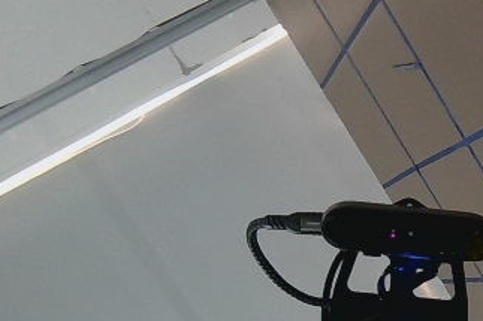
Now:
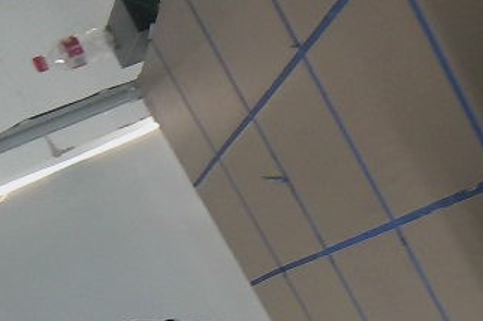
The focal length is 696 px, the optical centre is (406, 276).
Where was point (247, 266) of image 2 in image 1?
[379, 168]
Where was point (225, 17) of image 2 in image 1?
out of view
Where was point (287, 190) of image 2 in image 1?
[421, 76]
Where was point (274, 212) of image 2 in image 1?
[407, 104]
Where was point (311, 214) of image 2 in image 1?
[448, 100]
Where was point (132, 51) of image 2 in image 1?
out of view
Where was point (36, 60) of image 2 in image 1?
out of view
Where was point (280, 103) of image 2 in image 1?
out of view
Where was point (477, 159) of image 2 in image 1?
out of view
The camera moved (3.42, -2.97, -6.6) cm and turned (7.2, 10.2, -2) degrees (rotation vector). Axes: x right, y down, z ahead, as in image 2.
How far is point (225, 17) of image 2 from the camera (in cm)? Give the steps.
Match in image 1: out of view, so can't triangulate
Depth: about 96.2 cm
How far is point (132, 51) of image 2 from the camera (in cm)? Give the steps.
Match in image 1: out of view, so can't triangulate
Depth: about 137.5 cm
